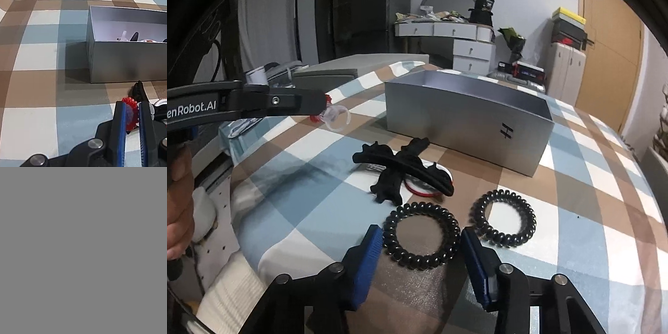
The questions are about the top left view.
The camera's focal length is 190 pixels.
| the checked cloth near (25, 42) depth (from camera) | 29.8 cm |
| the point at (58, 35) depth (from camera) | 31.5 cm |
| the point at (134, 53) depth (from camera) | 20.8 cm |
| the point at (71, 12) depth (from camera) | 37.8 cm |
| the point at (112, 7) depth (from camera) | 26.2 cm |
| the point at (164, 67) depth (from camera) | 22.9 cm |
